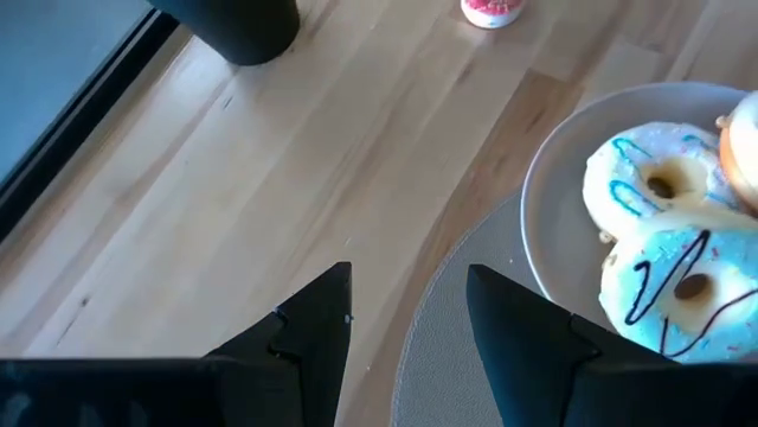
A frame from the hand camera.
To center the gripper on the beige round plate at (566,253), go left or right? Going by the photo, right.
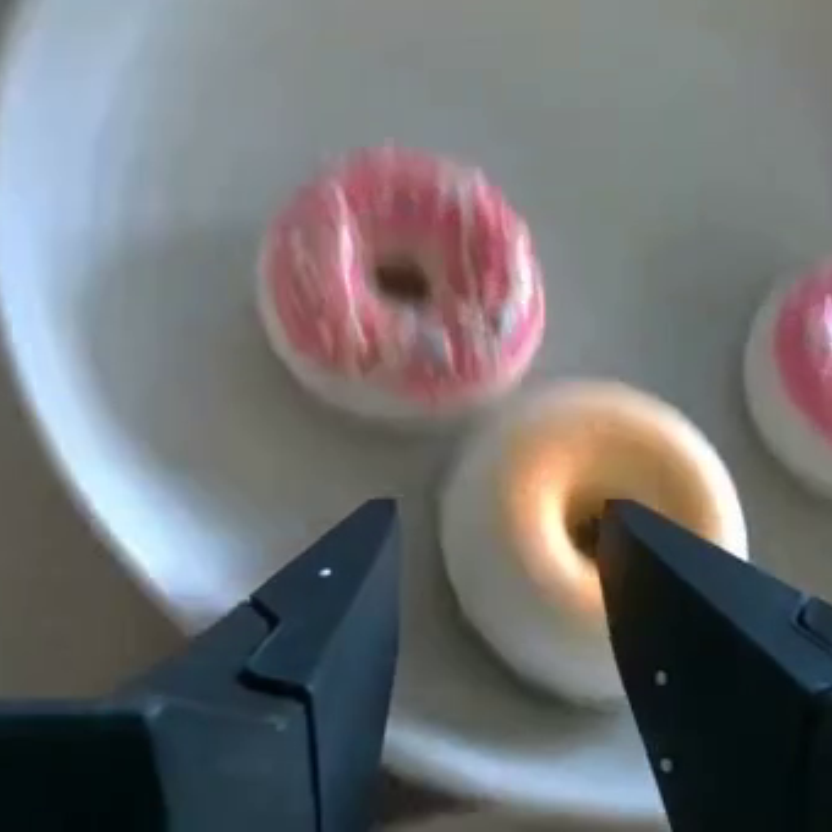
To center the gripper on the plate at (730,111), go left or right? Going by the photo, right.
